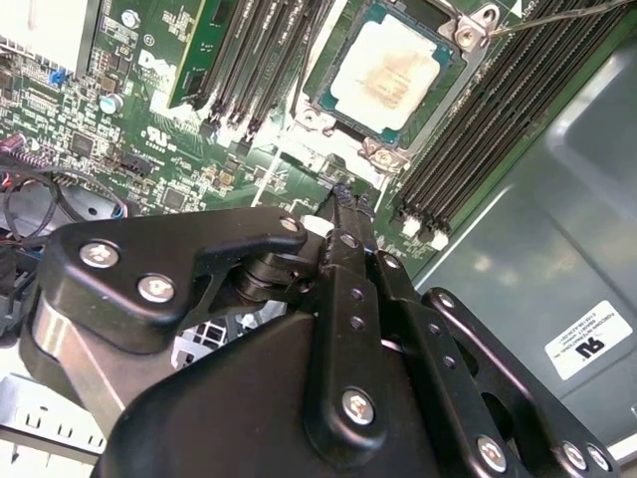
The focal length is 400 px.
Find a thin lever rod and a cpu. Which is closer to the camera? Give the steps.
Thin lever rod: pixel (556, 15), depth ≈ 17.1 cm
Cpu: pixel (390, 78), depth ≈ 19.2 cm
Depths: 17.1 < 19.2
Answer: thin lever rod
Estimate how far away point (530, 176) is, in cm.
20.9
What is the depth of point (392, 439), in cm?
6.7
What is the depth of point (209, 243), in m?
0.088
